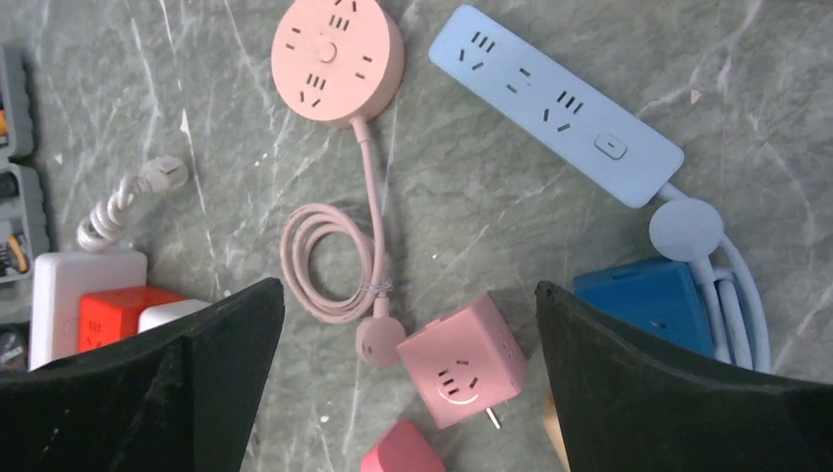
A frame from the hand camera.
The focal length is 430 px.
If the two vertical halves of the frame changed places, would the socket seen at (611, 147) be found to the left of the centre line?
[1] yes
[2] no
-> 1
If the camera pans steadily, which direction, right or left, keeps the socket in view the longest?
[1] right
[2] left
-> 1
